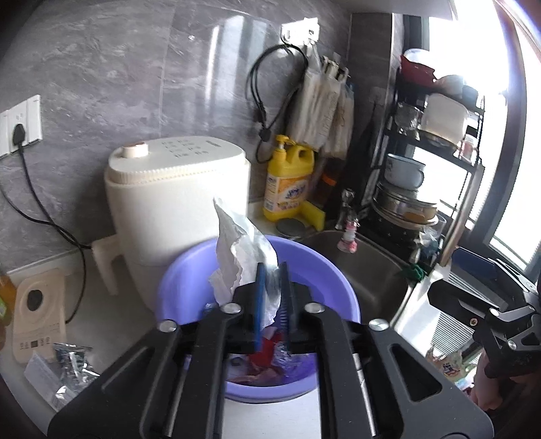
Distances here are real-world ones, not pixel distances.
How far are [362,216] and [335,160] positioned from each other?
0.21 meters

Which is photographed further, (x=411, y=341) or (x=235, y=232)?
(x=411, y=341)

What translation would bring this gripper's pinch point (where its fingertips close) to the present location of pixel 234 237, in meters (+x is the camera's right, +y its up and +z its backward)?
(-0.023, 0.022, -0.003)

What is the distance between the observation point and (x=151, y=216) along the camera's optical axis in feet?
0.64

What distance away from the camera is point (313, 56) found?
0.43 m

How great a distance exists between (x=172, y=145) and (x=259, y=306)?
0.28 meters

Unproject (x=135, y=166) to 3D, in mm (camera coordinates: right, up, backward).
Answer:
(-144, 54, -184)

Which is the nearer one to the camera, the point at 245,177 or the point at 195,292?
the point at 195,292

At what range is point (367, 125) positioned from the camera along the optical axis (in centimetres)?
57.4

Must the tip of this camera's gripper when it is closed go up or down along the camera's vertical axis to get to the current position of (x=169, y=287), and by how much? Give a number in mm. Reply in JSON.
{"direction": "down", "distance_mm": 33}

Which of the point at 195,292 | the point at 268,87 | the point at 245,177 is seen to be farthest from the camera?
the point at 268,87

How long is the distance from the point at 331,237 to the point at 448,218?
0.44m

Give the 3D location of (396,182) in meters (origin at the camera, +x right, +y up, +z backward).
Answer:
(0.387, 0.106, -0.547)

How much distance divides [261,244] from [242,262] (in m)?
0.02

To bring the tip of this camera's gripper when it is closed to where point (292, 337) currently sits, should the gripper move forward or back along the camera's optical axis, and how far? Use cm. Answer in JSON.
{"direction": "back", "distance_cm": 6.3}

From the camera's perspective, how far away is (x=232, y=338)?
0.07 metres

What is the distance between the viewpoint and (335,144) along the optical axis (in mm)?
581

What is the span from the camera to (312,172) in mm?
654

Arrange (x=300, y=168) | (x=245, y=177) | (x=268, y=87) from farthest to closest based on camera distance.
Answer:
(x=300, y=168), (x=268, y=87), (x=245, y=177)

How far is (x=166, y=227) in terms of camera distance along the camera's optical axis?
210 mm

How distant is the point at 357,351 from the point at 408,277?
20.37 inches

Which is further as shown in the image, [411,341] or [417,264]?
[417,264]

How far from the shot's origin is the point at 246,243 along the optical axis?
0.13m

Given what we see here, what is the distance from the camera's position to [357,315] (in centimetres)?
16.6

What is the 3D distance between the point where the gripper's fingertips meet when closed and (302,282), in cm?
14.6

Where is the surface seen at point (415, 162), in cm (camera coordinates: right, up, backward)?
(46.2, 17.4, -52.5)

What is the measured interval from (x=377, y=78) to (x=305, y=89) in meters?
0.30
